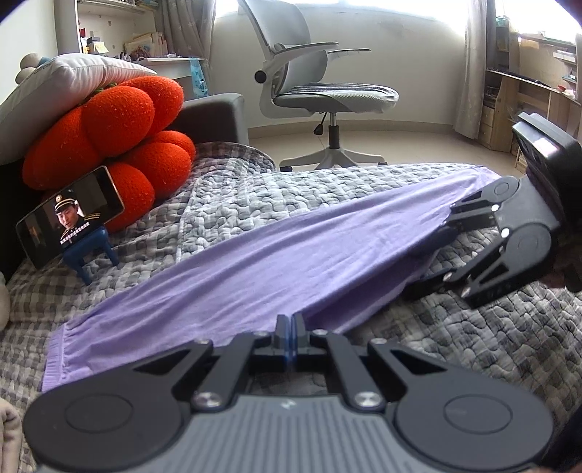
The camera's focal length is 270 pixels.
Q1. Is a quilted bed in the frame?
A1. Yes

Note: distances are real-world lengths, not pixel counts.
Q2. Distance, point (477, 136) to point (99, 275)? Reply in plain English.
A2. The vector from point (477, 136) to point (99, 275) has a length of 2608 mm.

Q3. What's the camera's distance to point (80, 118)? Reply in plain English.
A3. Point (80, 118) appears at a camera distance of 291 mm.

